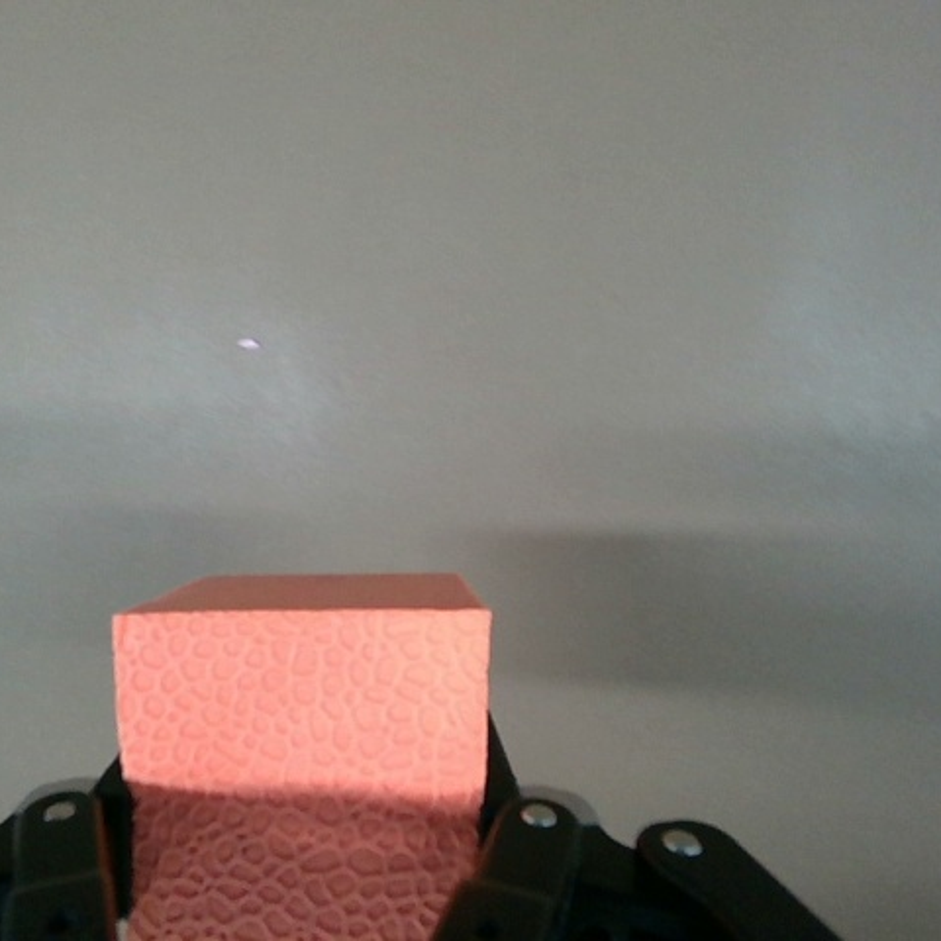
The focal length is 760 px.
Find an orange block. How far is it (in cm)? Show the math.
Position in the image: (304, 726)
Edges: (122, 757), (485, 757)
Size in the image = 485 - 122 = 363 px
True size ≈ 5.9 cm
Depth = focal length * true size / size in the image = 760 * 5.9 / 363 = 12.4 cm
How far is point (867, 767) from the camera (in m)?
0.310
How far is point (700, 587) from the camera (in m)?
0.316
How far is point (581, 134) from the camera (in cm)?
31.0
